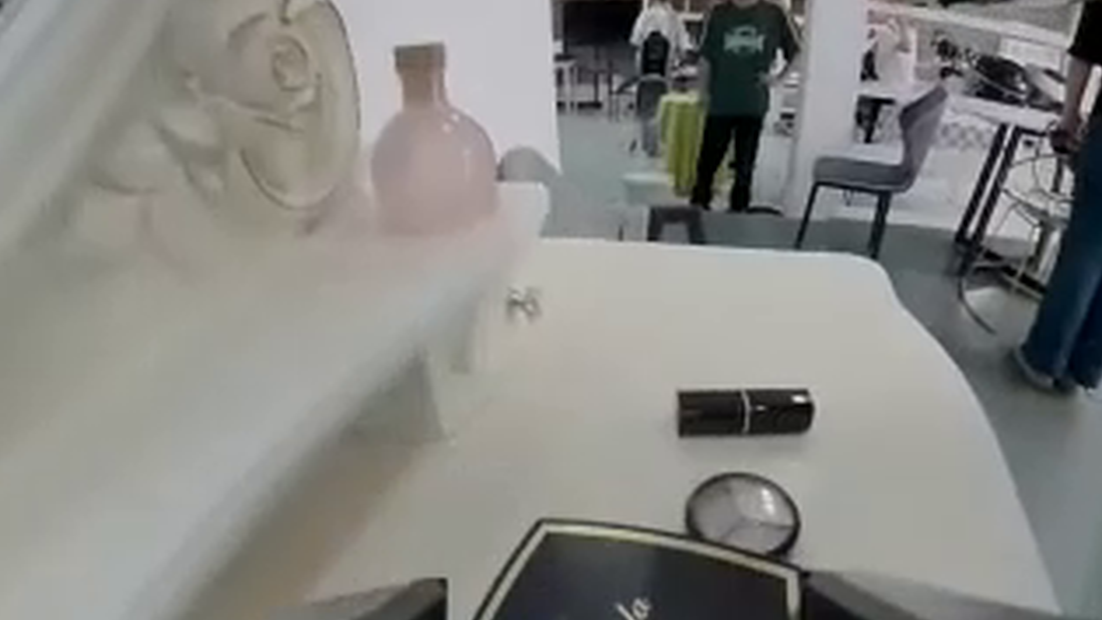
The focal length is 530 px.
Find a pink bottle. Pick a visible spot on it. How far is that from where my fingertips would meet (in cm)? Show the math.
Where the fingertips would meet: pixel (649, 566), depth ≈ 11.0 cm
Pink bottle: pixel (432, 159), depth ≈ 29.1 cm
Forward = object depth - fingertip depth = 29.1 - 11.0 = 18.1 cm
Right of the fingertips ≈ -11.3 cm
Down from the fingertips ≈ -14.9 cm
Total distance = √(forward² + right² + down²) = √(18.1² + (-11.3)² + (-14.9)²) = 26.0 cm
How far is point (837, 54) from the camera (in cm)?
229.4
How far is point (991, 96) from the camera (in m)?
2.378
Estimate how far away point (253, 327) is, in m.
0.211
